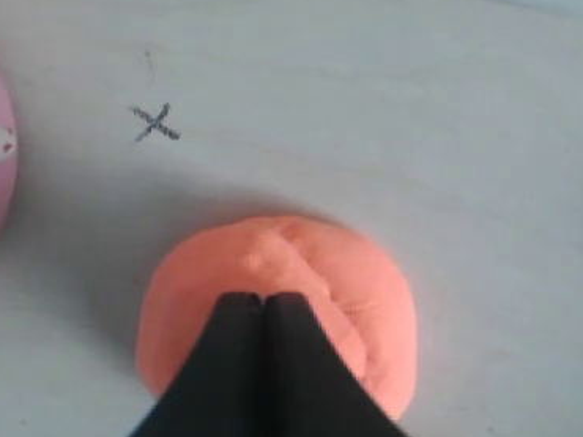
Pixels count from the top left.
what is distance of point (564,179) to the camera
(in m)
0.133 m
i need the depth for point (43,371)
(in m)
0.152 m
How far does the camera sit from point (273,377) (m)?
0.097 m
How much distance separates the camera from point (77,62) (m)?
0.135 m
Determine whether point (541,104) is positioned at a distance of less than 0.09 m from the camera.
Nope
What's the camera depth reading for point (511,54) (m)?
0.128 m
